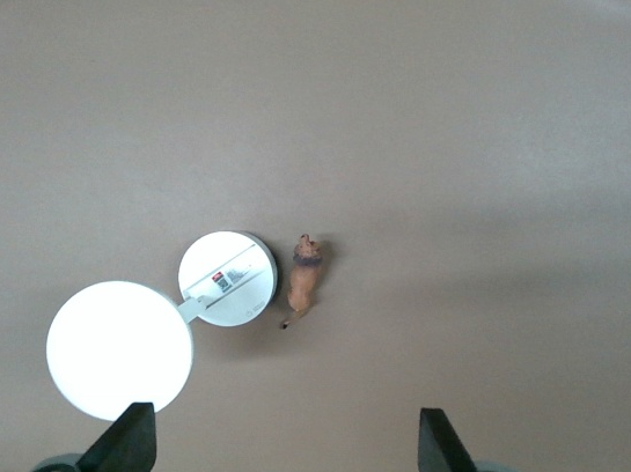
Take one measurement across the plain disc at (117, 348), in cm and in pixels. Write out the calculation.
True span ~ 11.6 cm
Endpoints: (49, 363), (190, 334)
Apparent span = sqrt((190 - 49)**2 + (363 - 334)**2) = 144 px
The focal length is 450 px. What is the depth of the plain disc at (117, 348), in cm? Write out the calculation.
Depth = focal length * true span / apparent span = 450 * 11.6 / 144 = 36.2 cm
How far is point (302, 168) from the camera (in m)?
0.561
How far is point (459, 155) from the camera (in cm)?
54.9
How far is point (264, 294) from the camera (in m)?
0.549
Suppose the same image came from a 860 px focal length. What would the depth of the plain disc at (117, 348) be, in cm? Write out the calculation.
Depth = focal length * true span / apparent span = 860 * 11.6 / 144 = 69.3 cm
